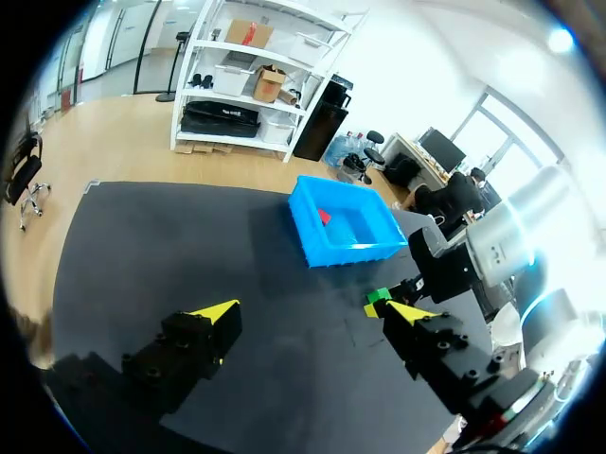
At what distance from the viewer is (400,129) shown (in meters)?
2.364

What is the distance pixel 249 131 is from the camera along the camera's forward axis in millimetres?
1561

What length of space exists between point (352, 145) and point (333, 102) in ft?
1.963

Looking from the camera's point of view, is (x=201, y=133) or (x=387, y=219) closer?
(x=387, y=219)

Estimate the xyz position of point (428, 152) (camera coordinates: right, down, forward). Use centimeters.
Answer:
(152.4, -103.0, 214.1)

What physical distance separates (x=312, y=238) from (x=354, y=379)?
24.2 cm

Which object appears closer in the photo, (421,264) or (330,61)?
(421,264)

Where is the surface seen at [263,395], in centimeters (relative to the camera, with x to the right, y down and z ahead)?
(-5.9, 20.3, 17.8)

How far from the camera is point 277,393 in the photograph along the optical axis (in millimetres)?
186

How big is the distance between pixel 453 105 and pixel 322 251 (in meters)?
3.587

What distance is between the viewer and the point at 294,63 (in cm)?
111.7

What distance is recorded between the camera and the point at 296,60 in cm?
108.3

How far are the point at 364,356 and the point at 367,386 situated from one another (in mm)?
56

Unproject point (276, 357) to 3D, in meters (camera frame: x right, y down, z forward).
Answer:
(-0.047, 0.165, 0.218)

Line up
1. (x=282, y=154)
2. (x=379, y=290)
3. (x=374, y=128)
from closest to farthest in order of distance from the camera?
(x=379, y=290)
(x=282, y=154)
(x=374, y=128)

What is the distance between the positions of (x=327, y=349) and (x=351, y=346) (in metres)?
0.047

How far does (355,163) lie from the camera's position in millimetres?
2029

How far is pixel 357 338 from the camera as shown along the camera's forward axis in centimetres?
29.0

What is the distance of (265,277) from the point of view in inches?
11.47

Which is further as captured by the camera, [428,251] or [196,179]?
[196,179]

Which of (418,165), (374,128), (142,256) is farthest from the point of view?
(418,165)

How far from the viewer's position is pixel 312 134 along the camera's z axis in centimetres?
186.4

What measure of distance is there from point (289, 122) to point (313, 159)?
562 millimetres
